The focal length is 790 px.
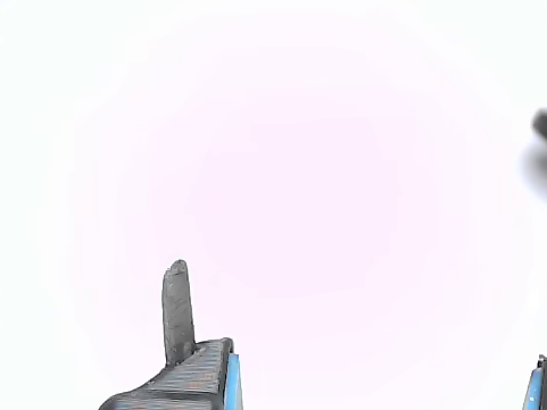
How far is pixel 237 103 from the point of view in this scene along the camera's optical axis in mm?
453

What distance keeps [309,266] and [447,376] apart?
0.09 m

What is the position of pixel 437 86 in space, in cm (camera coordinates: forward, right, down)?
(48.2, 10.2, -7.5)

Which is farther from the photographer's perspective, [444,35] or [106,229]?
[444,35]

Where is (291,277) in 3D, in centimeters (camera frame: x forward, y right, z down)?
(39.1, 0.9, 3.6)

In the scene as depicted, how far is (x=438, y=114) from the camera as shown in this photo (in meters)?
0.47

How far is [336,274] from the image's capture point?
39.4cm

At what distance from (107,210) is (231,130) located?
0.09 metres

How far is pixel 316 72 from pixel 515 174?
0.14 metres

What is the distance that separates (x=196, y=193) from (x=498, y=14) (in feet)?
0.89

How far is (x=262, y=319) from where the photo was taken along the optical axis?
14.74 inches

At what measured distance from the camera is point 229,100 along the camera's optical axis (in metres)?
0.45

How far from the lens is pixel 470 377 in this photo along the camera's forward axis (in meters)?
0.37

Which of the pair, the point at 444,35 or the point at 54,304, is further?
the point at 444,35

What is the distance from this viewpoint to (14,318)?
1.182 feet

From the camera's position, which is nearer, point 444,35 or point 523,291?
point 523,291

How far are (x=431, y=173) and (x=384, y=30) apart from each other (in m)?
0.12

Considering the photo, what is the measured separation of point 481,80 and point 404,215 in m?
0.13

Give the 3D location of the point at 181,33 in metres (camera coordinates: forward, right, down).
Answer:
(0.483, -0.059, -0.108)

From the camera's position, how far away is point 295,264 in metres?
0.40

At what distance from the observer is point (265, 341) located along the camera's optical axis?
1.208ft
